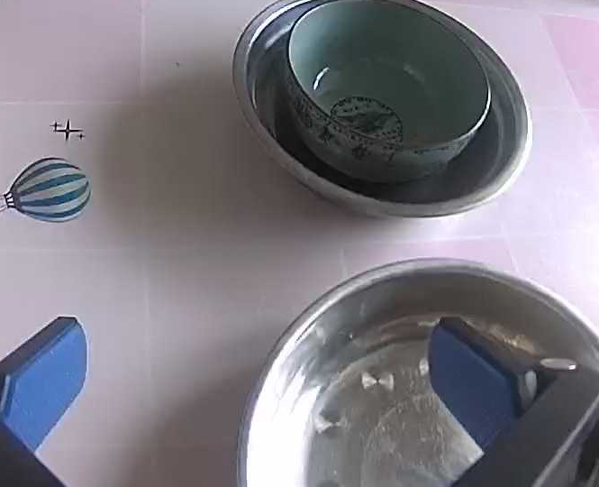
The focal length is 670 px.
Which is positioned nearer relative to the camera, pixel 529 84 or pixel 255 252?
pixel 255 252

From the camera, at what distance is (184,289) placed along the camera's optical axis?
12.70 inches

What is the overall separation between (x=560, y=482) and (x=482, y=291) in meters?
0.244

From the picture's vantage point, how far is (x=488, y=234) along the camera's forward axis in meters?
0.375

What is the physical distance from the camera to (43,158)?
1.135 feet

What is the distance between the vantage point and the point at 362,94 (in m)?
0.401

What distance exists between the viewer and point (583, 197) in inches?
15.91

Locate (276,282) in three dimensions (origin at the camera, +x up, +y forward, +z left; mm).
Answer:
(-20, 334, 11)

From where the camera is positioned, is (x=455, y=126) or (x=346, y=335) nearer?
(x=346, y=335)

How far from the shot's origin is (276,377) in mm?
272

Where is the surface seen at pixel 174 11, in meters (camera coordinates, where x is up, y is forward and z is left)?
(0.152, 0.419, 0.082)

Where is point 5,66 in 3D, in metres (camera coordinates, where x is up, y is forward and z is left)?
(0.106, 0.373, 0.180)

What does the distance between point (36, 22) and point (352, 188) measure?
9.30 inches

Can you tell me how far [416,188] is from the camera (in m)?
0.334

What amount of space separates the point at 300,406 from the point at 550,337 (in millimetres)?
128

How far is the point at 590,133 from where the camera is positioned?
1.427 feet

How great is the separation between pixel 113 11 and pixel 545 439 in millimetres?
405

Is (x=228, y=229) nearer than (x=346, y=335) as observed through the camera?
No

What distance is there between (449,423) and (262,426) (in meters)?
0.099

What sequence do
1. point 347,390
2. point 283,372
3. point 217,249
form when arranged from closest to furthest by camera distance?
point 283,372
point 347,390
point 217,249

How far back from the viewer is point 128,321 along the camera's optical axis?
309mm

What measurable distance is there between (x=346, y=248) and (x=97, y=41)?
0.203 meters

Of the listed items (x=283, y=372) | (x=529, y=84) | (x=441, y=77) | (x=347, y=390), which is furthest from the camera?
(x=529, y=84)
